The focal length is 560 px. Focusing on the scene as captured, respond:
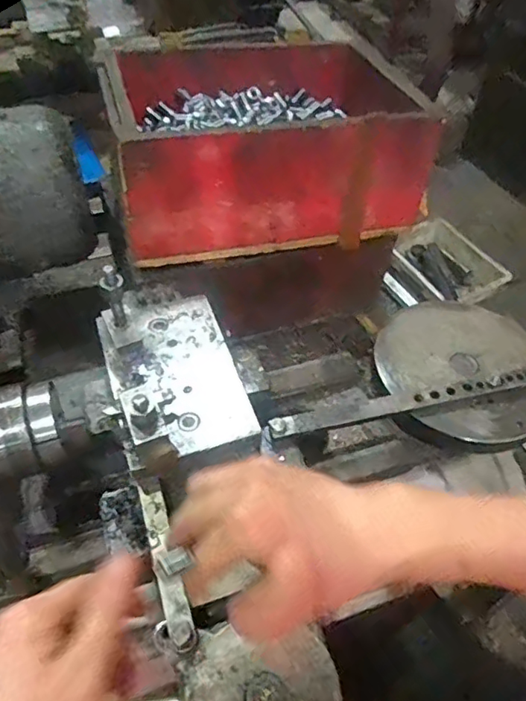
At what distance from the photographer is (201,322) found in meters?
0.560

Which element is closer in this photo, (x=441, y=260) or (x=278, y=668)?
(x=278, y=668)

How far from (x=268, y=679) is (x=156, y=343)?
0.302 m

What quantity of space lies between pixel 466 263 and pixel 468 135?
203.3cm

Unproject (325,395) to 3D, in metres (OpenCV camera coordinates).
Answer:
(0.070, 0.051, 0.633)

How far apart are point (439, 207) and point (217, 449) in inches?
78.88

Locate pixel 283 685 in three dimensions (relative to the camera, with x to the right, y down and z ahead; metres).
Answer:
(0.014, 0.228, 0.381)

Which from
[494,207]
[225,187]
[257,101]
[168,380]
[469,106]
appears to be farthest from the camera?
[469,106]

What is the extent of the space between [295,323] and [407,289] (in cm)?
19.4

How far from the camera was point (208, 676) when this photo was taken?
1.269ft

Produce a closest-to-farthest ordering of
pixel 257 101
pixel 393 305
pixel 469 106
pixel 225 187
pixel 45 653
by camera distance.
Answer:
pixel 45 653, pixel 225 187, pixel 257 101, pixel 393 305, pixel 469 106

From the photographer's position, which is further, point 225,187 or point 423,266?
point 423,266

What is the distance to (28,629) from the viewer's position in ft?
0.847

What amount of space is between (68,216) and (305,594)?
57.5cm

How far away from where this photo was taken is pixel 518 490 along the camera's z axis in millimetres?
632

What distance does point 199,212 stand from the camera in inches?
23.81

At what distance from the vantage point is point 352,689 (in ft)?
1.921

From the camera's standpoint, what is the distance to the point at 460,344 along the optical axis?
0.631 meters

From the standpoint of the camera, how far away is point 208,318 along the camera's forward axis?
56.5 cm

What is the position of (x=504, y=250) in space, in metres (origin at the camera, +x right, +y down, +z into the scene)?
(0.958, -0.398, 2.222)

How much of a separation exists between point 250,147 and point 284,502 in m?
0.409

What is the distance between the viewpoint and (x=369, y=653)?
0.602 m
